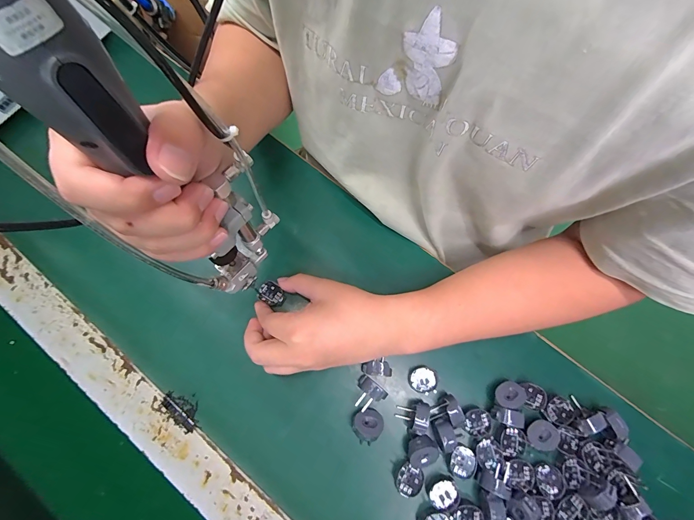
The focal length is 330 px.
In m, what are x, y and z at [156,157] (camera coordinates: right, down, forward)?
(-0.083, -0.045, 0.143)

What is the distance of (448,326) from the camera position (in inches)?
11.81

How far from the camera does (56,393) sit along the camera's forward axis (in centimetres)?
36.0

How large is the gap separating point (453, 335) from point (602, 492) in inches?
7.82

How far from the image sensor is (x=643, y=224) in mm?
241

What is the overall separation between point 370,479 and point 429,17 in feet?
1.252

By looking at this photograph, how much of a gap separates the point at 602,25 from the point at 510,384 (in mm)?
300

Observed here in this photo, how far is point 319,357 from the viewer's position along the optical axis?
297 millimetres

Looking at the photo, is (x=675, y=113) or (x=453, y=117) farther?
(x=453, y=117)

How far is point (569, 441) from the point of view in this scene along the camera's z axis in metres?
0.323

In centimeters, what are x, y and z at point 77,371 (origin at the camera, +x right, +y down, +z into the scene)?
(-27.6, 11.4, 33.7)

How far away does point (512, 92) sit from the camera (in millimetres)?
196

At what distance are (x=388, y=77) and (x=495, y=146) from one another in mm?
93

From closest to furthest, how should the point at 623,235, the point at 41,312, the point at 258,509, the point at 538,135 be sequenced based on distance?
the point at 538,135, the point at 623,235, the point at 258,509, the point at 41,312

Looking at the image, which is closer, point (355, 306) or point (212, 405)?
point (355, 306)

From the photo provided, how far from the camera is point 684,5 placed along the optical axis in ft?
0.456

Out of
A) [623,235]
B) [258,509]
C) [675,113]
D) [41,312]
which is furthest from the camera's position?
[41,312]

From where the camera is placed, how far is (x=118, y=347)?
345 mm

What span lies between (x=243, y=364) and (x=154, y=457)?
0.377ft

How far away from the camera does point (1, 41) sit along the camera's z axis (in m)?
0.098

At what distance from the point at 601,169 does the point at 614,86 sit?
5.9 centimetres

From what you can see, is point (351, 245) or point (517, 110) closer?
point (517, 110)

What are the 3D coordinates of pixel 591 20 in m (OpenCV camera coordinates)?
(0.118, -0.115, 0.156)
